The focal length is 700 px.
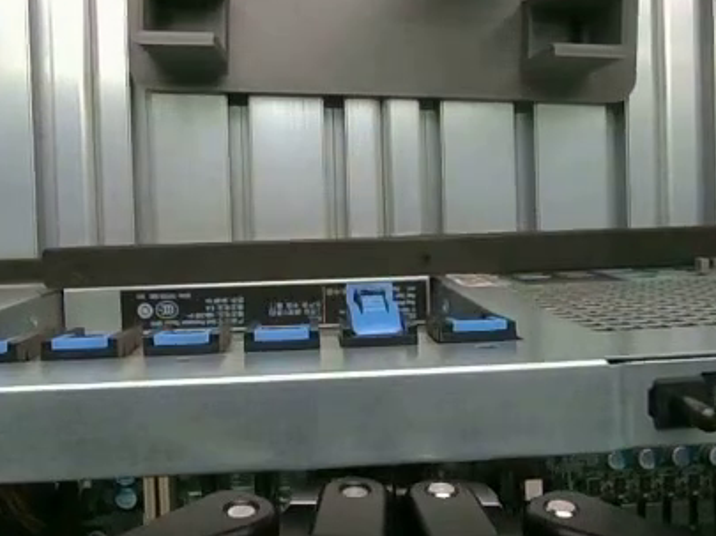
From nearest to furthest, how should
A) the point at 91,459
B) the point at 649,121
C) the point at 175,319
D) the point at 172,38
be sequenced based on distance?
the point at 91,459
the point at 172,38
the point at 175,319
the point at 649,121

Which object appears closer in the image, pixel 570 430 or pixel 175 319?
pixel 570 430

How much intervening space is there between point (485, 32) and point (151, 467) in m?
0.227

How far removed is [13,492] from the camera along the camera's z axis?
8.03 inches

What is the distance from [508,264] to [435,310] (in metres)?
0.039

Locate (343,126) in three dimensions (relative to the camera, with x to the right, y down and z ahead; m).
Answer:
(-0.006, -0.059, 0.289)

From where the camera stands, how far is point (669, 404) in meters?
0.127

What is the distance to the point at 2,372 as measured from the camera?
0.131m

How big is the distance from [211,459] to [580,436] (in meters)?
0.066

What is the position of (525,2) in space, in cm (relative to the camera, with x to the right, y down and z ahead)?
(6.8, -10.8, 27.8)

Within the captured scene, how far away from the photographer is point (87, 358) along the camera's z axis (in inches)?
5.52

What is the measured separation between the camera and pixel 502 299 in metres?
0.206

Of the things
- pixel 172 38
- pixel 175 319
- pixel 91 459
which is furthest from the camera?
pixel 175 319

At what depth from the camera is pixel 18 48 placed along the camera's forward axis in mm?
277

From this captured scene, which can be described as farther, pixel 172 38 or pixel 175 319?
pixel 175 319

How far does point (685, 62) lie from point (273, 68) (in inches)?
6.93

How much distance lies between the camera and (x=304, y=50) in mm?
280

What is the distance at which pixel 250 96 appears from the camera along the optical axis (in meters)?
0.285

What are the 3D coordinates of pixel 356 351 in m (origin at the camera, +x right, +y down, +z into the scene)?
(0.000, 0.016, 0.141)

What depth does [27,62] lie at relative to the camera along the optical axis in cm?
27.7

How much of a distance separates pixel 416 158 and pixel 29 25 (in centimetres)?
16.9

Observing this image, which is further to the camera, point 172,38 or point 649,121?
point 649,121

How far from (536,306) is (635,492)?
0.139m
